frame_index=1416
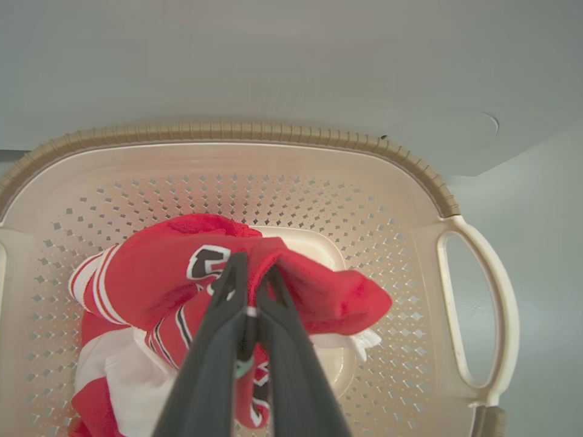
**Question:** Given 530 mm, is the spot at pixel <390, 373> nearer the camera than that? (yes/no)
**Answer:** Yes.

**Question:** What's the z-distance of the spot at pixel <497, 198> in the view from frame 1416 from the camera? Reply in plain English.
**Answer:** 396 mm, roughly.

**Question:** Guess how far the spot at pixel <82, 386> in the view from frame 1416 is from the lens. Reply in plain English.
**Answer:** Around 177 mm.

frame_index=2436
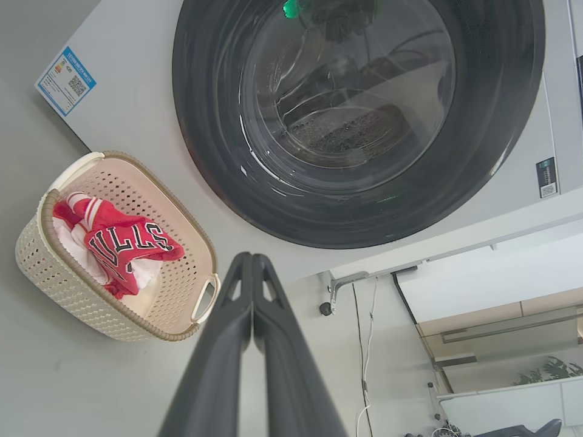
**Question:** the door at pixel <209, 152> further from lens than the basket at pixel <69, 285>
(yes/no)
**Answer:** Yes.

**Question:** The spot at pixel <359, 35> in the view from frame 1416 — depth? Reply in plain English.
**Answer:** Depth: 158 mm.

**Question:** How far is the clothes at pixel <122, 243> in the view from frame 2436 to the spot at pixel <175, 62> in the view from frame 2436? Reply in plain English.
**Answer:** roughly 252 mm

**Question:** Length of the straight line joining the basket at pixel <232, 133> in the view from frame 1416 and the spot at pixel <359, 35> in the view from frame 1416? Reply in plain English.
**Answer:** They're about 87 mm apart.

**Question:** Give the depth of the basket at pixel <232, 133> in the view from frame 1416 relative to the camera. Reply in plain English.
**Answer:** 184 mm or so.

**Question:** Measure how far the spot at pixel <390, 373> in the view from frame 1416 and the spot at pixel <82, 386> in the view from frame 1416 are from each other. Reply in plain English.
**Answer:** Somewhere around 206 mm.

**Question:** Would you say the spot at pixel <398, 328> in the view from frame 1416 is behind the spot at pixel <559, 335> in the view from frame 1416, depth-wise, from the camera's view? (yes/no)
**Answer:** No.

